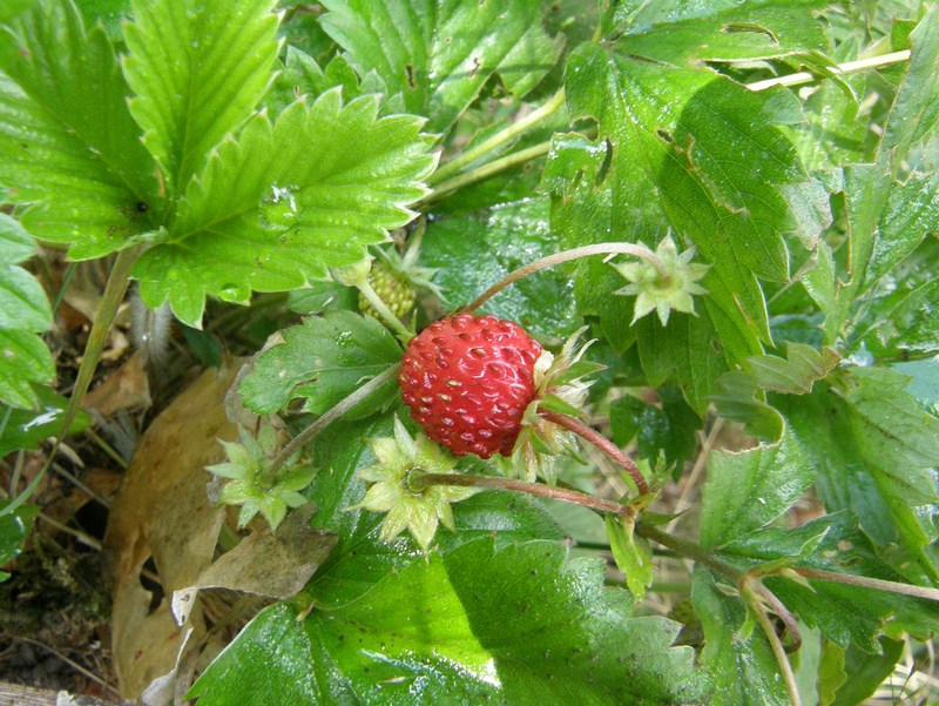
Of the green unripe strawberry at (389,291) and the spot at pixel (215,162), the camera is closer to the spot at pixel (215,162).
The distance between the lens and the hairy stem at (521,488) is 0.111 m.
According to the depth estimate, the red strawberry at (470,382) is 0.110 m from the camera.
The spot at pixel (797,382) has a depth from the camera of 0.126 m.
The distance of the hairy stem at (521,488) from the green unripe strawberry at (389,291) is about 0.030 m.
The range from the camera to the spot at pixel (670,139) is 0.127 m.
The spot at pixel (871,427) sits 0.128 m from the camera.
